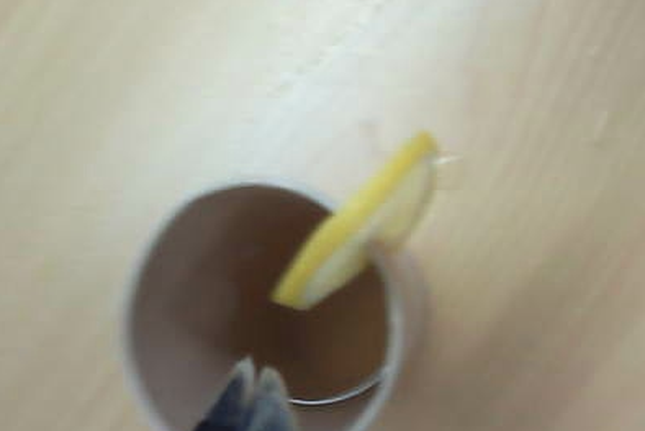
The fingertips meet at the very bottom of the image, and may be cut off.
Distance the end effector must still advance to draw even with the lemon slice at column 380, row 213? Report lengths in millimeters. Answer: about 72 millimeters
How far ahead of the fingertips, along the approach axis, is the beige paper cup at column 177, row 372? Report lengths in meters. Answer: about 0.081 meters
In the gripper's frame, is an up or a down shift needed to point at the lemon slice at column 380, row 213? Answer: down
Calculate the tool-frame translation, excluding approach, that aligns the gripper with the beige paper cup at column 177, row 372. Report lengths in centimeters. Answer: left: 3.1 centimeters and down: 8.4 centimeters
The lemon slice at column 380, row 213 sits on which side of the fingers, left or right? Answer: right
